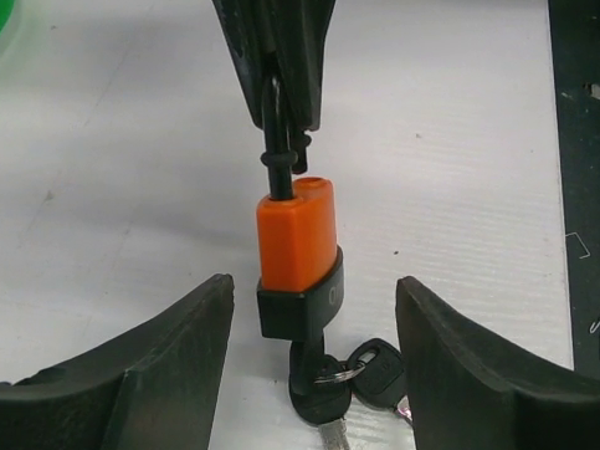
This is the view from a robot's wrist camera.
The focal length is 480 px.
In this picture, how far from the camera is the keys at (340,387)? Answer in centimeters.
Around 17.1 cm

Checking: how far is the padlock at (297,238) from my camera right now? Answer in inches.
Around 5.5 in

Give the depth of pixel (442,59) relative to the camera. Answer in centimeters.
Around 26.2 cm

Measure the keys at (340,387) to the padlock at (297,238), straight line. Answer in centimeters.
Around 6.4 cm

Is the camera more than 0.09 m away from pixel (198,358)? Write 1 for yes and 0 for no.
1

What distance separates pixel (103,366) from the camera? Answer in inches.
Around 3.2 in

